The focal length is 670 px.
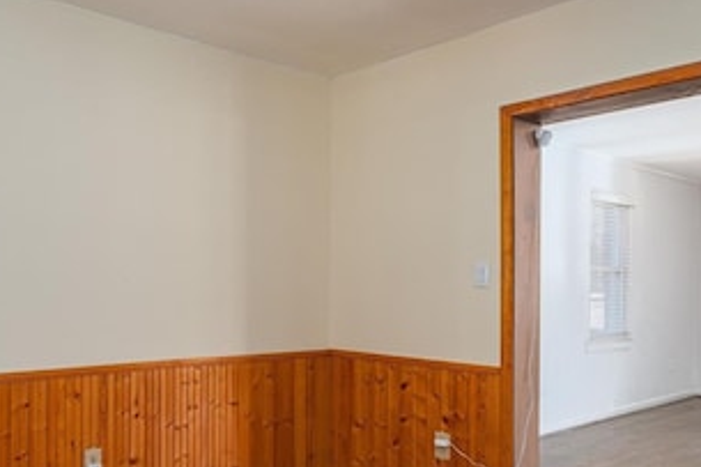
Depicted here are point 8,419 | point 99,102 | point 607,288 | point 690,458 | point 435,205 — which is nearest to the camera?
point 8,419

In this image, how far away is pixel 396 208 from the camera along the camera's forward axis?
3.99 m

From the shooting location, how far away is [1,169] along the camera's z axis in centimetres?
272

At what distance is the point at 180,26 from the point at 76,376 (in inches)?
71.7

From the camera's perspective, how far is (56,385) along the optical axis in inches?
111

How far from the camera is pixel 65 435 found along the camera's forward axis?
2.84m

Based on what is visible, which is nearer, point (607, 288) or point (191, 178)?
point (191, 178)

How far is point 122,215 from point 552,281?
13.0 feet

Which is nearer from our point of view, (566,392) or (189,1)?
(189,1)

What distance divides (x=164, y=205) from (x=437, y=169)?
1.50 metres

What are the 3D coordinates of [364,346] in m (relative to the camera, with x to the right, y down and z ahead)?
(0.06, 0.69, 4.06)

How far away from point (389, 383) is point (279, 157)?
1.47 meters

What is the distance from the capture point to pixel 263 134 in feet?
12.8

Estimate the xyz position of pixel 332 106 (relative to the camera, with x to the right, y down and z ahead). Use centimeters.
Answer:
(-15, -79, 435)

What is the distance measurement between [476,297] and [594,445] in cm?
272

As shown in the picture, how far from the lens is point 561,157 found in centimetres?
625

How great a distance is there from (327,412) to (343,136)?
5.67 ft

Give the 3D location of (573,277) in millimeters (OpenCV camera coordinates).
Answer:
(1869, 412, 6249)

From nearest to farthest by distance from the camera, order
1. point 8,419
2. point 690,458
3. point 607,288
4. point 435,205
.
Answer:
point 8,419 < point 435,205 < point 690,458 < point 607,288

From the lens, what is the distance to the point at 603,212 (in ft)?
22.6

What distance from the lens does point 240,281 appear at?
146 inches

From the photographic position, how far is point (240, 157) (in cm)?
376

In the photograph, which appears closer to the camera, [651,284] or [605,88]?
[605,88]
